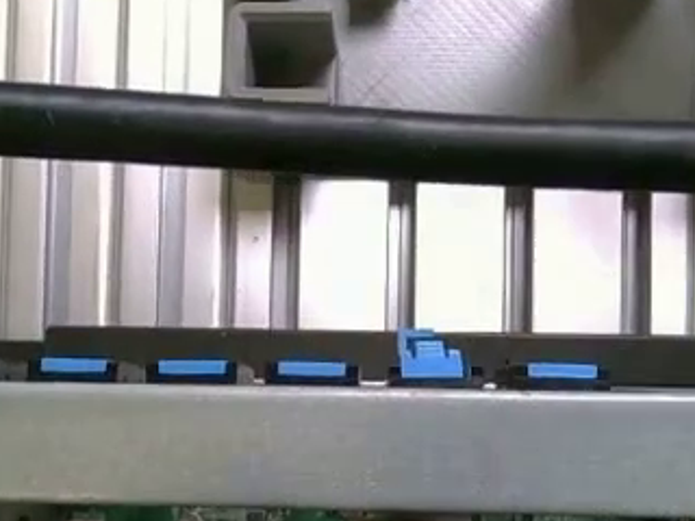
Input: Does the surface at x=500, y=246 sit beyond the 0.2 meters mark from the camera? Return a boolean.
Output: True
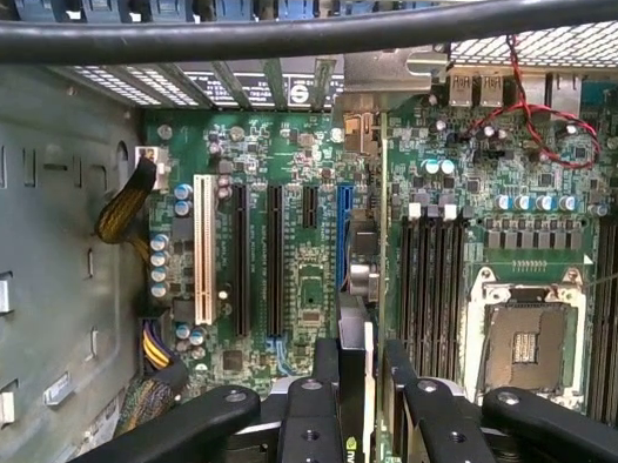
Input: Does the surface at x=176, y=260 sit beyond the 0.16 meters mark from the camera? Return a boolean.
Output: True
